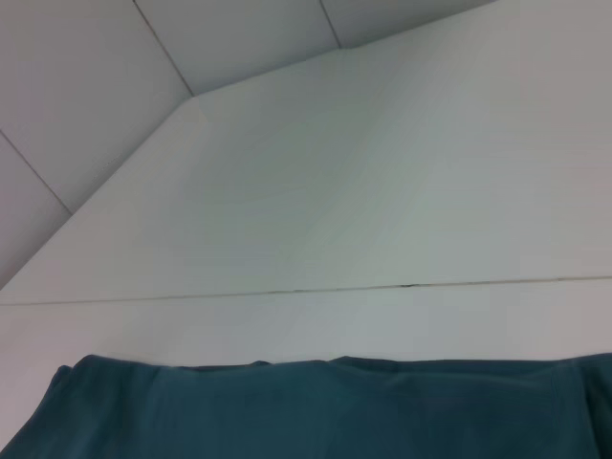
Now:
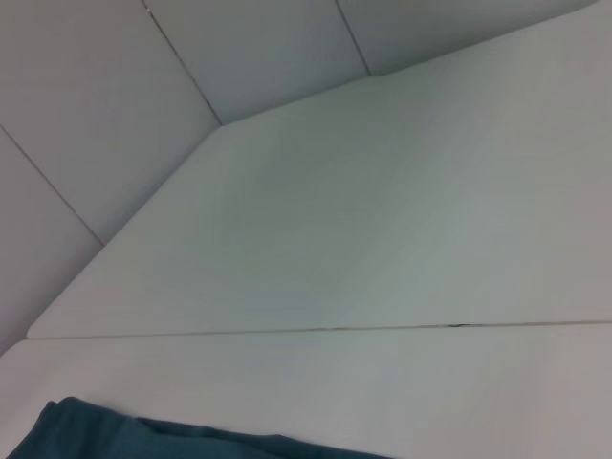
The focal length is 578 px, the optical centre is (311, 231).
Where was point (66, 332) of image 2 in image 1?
[33, 298]
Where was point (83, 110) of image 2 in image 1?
[51, 77]
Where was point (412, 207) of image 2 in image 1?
[375, 176]
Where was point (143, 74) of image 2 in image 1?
[113, 42]
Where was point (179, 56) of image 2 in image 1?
[150, 25]
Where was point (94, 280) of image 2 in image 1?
[62, 248]
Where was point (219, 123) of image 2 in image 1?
[190, 94]
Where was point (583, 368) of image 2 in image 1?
[522, 321]
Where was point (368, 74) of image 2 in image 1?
[339, 46]
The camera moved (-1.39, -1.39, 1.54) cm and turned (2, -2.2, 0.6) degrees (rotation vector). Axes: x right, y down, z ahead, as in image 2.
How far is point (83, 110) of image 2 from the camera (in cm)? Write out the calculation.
In image 1: (51, 77)
Lens distortion: small
With the camera's turn undone = (51, 77) rotated by (-2, 2.2, -0.6) degrees = (78, 103)
Shift in y = 103 - 110 = -7 px, too small to triangulate
Estimated depth: about 104.3 cm
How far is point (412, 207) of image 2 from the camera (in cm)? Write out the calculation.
In image 1: (375, 176)
Lens distortion: small
With the camera's turn undone = (375, 176) rotated by (-2, 2.2, -0.6) degrees = (397, 195)
Shift in x = 397 - 412 = -15 px
Pixels from centre = 397 - 311 = 86 px
Depth = (focal length * move right - pixels from centre * move ahead) / shift = (578 * (-1.39) - 86 * 1.54) / (-15) = (-803.42 - 132.44) / (-15) = -935.86 / (-15) = 62.4 cm
